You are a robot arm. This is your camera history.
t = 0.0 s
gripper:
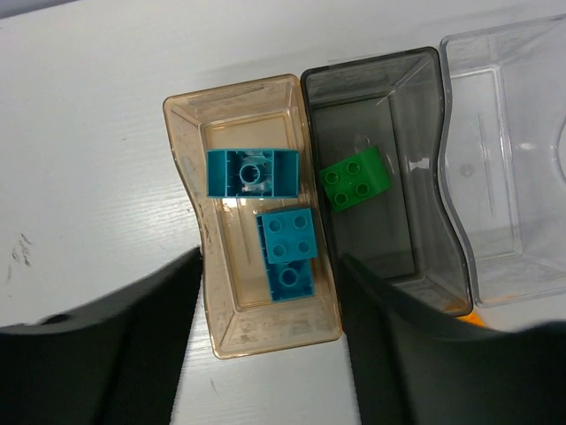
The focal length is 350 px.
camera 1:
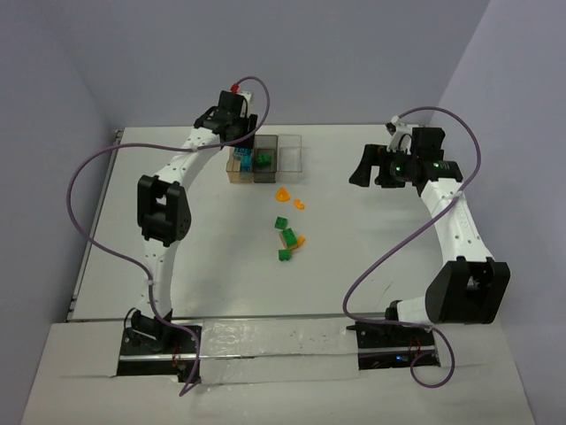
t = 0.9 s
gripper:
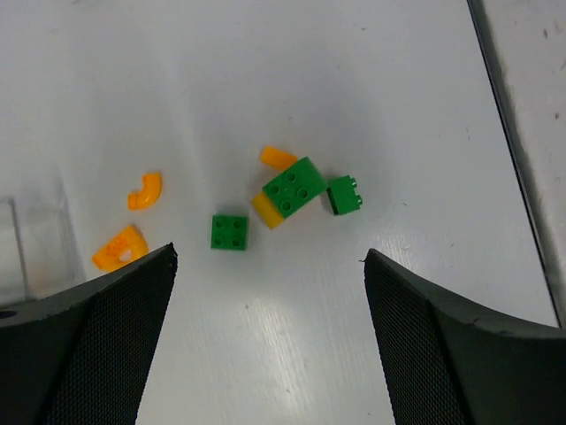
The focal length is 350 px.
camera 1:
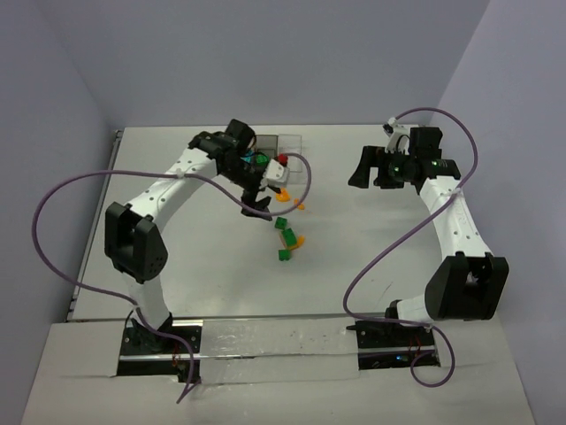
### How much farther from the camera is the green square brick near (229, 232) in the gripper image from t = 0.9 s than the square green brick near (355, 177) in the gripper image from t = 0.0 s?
6.8 centimetres

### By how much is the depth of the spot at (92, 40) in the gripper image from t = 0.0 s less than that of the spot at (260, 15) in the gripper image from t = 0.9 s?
7.0 centimetres

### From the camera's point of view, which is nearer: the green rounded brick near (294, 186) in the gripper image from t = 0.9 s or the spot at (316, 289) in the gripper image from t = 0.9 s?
the green rounded brick near (294, 186) in the gripper image from t = 0.9 s

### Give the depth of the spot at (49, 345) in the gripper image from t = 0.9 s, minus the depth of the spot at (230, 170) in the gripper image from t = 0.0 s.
-15.2 centimetres

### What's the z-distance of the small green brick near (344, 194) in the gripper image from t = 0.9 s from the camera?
about 29.7 centimetres

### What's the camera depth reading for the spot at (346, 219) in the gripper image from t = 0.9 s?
about 32.7 centimetres

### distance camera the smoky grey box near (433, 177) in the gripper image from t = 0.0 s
about 22.6 centimetres

